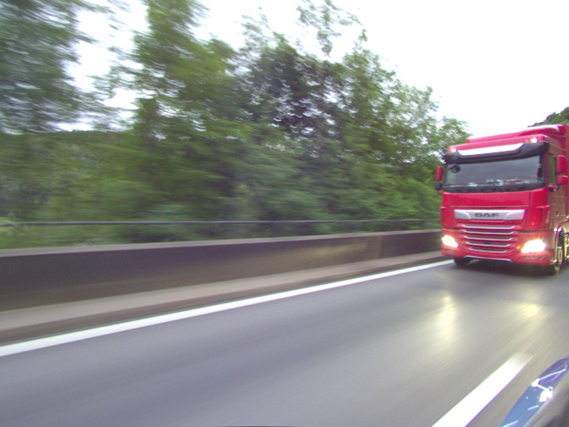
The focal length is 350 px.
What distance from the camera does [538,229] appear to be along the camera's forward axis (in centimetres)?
883

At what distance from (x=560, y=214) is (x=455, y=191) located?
238cm

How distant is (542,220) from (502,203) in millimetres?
890

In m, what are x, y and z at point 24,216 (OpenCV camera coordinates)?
(-19.63, 0.20, 25.28)

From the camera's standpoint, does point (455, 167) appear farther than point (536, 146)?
Yes

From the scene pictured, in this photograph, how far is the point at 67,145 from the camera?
28.7 meters

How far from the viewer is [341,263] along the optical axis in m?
9.26

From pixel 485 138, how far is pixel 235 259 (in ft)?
25.1

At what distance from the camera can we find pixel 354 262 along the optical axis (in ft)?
31.7

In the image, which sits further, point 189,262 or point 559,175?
point 559,175

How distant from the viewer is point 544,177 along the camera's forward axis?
889 centimetres

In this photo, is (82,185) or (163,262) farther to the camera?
(82,185)

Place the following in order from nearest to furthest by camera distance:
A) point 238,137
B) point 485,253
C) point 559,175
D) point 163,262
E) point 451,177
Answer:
point 163,262
point 559,175
point 485,253
point 451,177
point 238,137

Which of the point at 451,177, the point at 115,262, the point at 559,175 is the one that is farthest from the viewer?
the point at 451,177

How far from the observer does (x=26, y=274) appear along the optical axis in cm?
443

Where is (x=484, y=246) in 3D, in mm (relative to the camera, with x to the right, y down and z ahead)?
(5223, 841, 9675)

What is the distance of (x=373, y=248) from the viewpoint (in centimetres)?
1032

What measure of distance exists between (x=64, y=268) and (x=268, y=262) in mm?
3834

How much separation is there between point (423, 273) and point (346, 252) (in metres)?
1.91

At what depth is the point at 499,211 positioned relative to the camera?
939cm

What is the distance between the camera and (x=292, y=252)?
7938 millimetres

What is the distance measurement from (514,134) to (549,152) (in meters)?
0.93

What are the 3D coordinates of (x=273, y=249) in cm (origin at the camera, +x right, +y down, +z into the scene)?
(-25, 75, 757)
